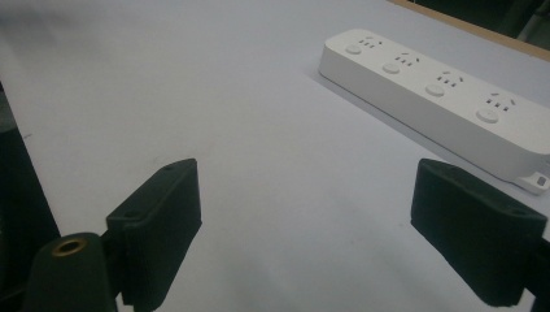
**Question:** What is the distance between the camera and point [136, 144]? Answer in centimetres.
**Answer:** 20.8

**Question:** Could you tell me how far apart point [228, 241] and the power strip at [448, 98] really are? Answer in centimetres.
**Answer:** 19.7

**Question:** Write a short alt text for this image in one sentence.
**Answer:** A robot gripper's open fingers over a pale tabletop with a white power strip on it.

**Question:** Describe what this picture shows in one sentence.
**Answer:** Two dark gripper fingers are held apart above a light-colored table, with a white multi-outlet power strip lying toward the upper right.

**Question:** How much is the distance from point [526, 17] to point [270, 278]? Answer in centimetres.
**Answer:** 170.5

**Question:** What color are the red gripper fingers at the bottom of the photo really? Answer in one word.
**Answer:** Black

